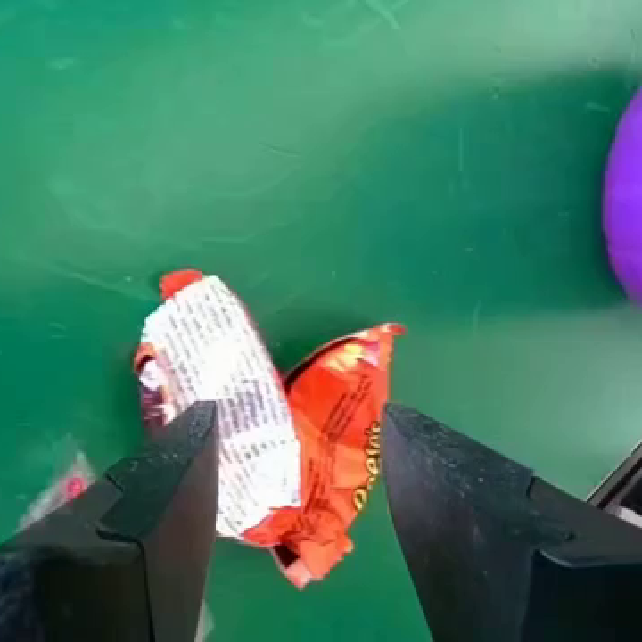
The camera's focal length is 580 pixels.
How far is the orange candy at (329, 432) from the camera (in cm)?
15.6
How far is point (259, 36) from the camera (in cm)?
14.6
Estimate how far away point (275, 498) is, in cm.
13.8
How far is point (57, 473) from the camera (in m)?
0.135
